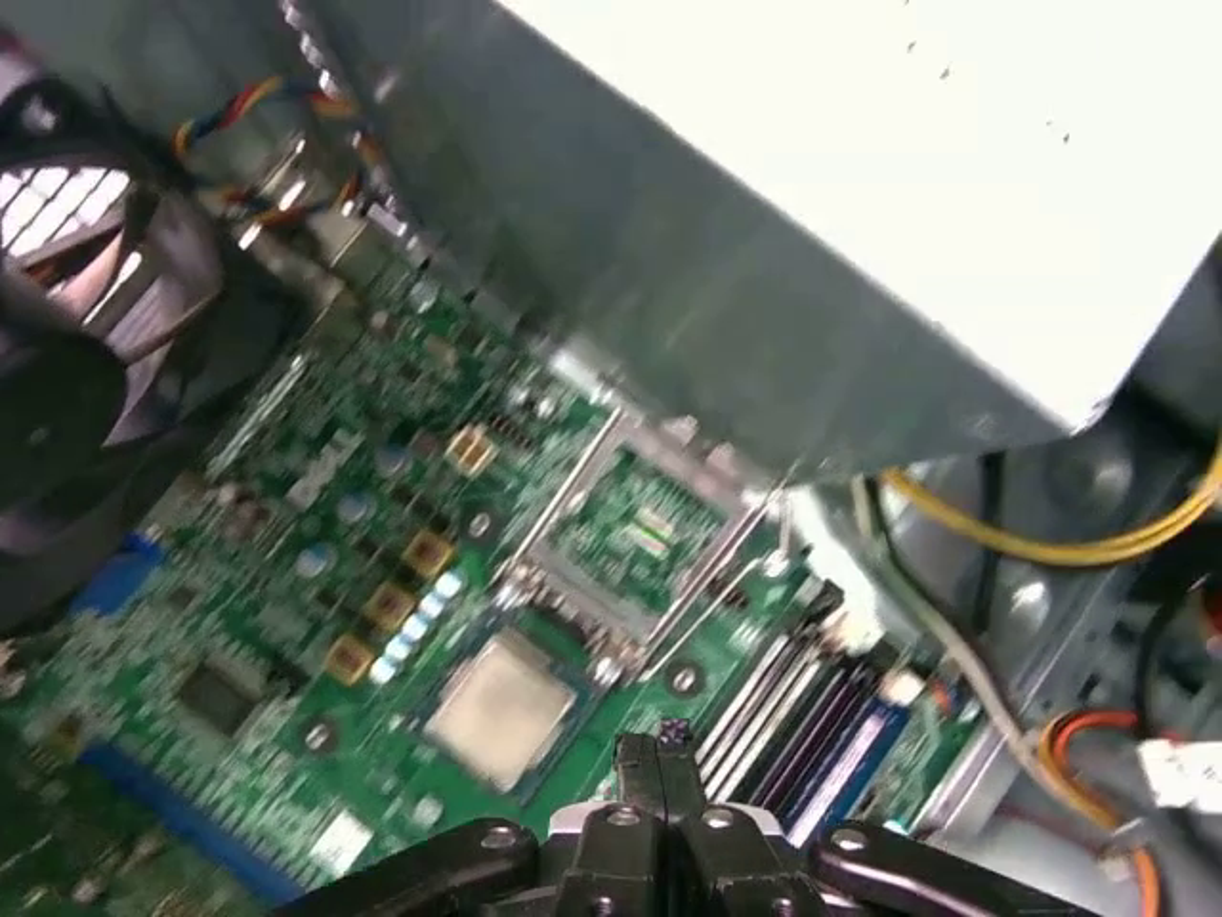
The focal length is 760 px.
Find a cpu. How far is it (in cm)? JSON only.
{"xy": [503, 709], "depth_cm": 21.4}
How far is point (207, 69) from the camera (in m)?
0.15
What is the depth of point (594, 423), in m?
0.23
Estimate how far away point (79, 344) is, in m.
0.12
